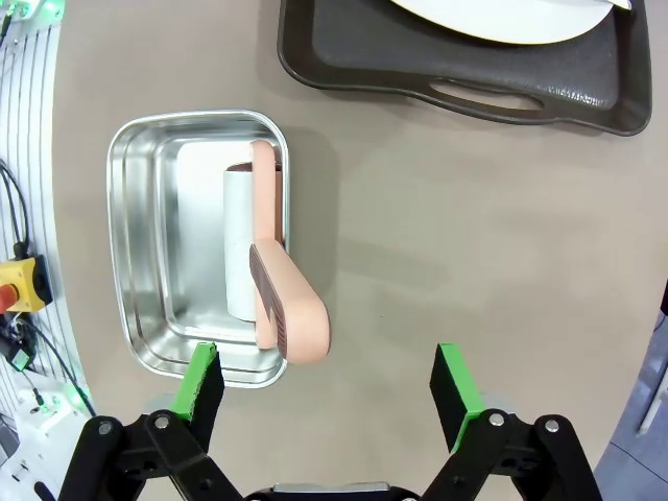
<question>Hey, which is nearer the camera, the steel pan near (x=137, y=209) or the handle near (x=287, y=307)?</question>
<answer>handle</answer>
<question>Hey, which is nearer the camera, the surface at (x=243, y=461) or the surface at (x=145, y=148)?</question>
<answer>surface at (x=145, y=148)</answer>
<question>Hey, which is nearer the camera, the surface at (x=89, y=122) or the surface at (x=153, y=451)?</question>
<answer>surface at (x=153, y=451)</answer>
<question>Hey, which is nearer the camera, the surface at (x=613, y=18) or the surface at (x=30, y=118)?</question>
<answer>surface at (x=613, y=18)</answer>
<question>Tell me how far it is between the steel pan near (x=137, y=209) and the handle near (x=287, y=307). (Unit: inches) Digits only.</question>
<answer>7.5</answer>
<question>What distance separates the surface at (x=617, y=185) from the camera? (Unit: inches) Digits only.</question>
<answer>9.7</answer>
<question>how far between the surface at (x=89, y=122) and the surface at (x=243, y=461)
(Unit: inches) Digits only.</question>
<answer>14.1</answer>
